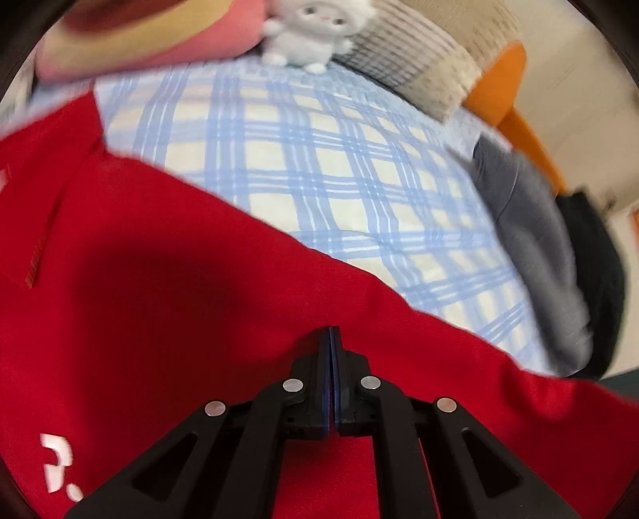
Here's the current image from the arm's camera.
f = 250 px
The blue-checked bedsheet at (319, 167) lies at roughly 18.4 centimeters from the camera.
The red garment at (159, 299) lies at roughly 9.8 centimeters from the camera.
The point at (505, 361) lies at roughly 16.8 centimeters from the camera.
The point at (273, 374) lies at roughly 10.8 centimeters from the camera.
